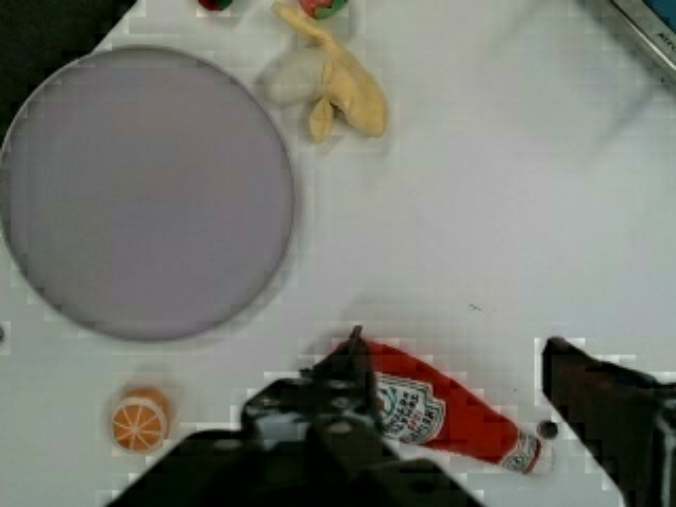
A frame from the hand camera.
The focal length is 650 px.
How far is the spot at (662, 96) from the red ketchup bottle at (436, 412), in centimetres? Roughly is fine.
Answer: 34 cm
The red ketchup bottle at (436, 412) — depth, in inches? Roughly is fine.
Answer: Around 22 in.
